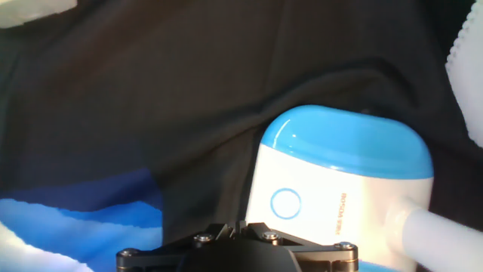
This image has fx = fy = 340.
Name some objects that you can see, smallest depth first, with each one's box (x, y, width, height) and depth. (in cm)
1. white plastic object: [386, 198, 97, 74]; 23.4 cm
2. white plastic object: [246, 144, 186, 128]; 28.3 cm
3. blue and white device: [246, 106, 187, 166]; 28.3 cm

